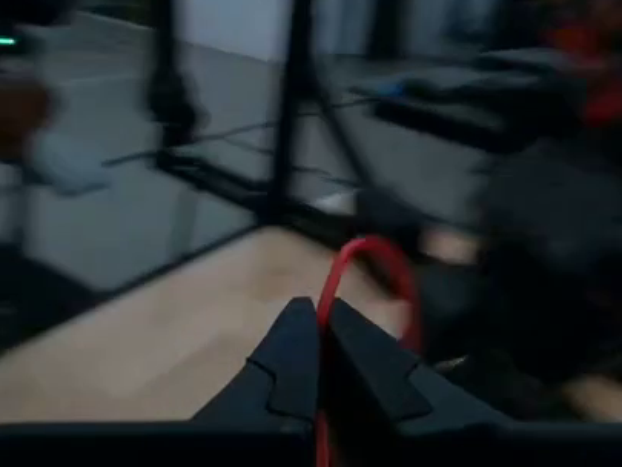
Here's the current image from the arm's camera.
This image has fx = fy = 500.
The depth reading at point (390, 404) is 2.4 inches.
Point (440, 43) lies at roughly 189.3 inches from the camera.
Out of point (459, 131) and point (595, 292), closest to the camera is point (595, 292).
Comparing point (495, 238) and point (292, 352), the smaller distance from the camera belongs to point (292, 352).
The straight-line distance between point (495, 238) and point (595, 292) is 1.6 inches.
